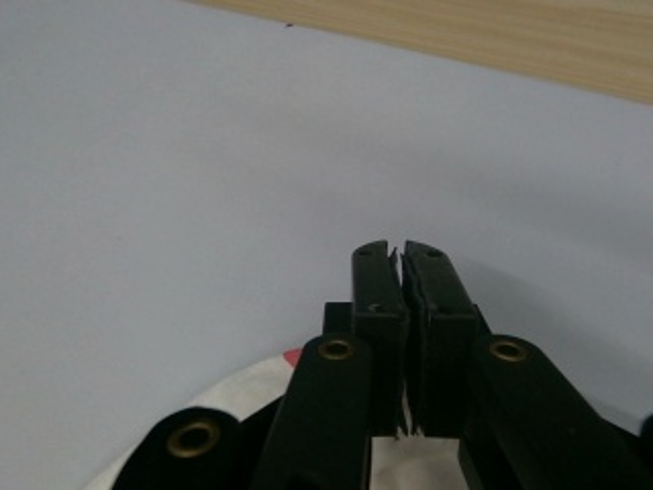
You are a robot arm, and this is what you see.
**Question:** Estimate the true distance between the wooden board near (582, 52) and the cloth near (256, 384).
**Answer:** 20.4 centimetres

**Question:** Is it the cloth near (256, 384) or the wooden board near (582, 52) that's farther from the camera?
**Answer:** the wooden board

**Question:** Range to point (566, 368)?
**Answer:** 11.7 centimetres

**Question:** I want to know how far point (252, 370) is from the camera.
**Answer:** 11.0 centimetres

